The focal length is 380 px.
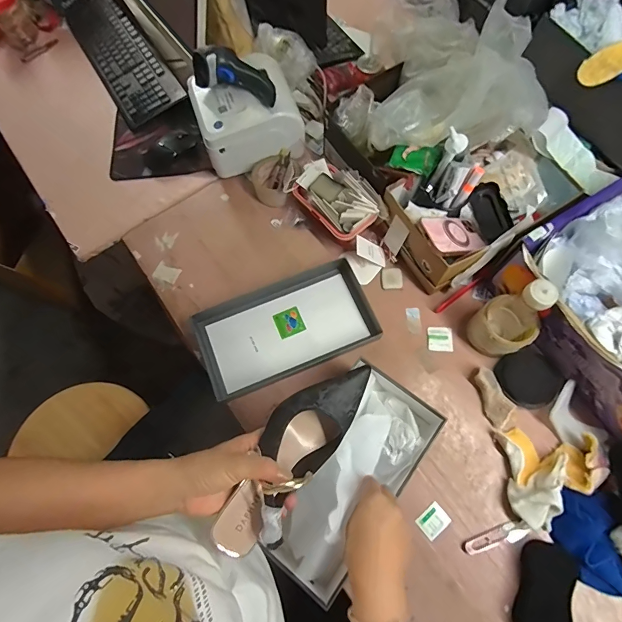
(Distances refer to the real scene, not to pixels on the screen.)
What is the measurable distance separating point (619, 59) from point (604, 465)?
0.62 meters

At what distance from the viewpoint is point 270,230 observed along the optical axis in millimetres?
784

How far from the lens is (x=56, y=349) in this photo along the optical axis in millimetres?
1454

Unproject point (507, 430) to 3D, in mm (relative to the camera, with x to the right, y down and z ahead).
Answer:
(323, 196, 629)

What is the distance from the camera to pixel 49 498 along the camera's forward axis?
1.089 feet

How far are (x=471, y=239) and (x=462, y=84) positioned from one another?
0.836ft

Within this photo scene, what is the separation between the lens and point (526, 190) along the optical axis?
712 millimetres

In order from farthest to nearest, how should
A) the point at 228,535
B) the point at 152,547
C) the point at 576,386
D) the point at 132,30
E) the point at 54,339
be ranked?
the point at 54,339 → the point at 132,30 → the point at 576,386 → the point at 228,535 → the point at 152,547

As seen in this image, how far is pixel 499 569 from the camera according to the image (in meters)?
0.56

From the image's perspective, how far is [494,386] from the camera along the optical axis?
0.63m

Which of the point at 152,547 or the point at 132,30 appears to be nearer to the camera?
the point at 152,547

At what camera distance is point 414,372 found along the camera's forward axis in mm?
675

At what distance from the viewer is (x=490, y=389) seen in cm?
62.9

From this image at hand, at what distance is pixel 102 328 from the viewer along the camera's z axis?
57.51 inches

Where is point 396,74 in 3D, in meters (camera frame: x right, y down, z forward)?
(0.174, -0.482, 0.781)

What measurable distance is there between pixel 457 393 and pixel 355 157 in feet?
1.54

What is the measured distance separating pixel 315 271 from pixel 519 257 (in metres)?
0.34

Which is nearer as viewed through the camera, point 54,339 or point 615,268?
point 615,268

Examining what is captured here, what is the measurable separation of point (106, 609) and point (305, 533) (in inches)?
12.04

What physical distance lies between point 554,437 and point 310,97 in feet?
2.78

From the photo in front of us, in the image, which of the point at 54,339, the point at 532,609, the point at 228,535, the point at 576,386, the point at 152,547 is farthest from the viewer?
the point at 54,339

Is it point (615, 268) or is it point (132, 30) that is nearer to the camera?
point (615, 268)

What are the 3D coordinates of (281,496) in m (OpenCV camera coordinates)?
(-0.030, 0.190, 0.392)
